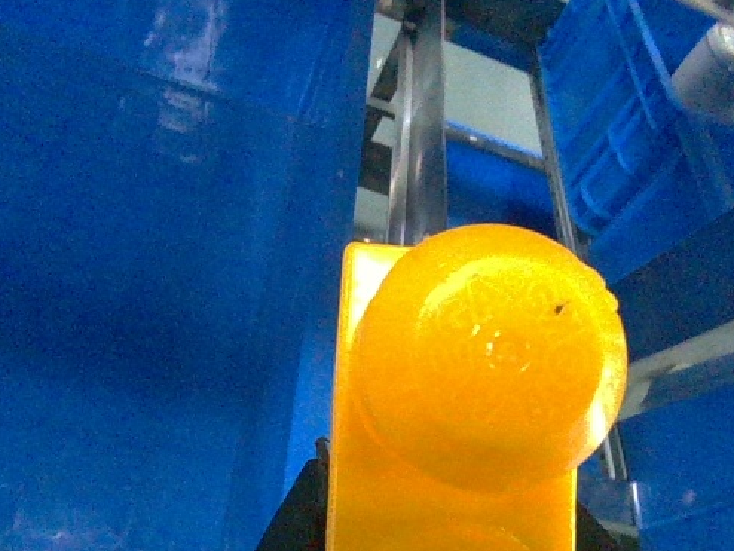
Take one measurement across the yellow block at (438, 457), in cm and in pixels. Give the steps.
Actual size ≈ 2.8 cm
Edges: (332, 457), (586, 458)
Apparent size = √((586 − 332)² + (458 − 457)²) = 254 px
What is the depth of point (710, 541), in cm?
40.7
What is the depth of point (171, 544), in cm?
34.7
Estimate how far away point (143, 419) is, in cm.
37.5
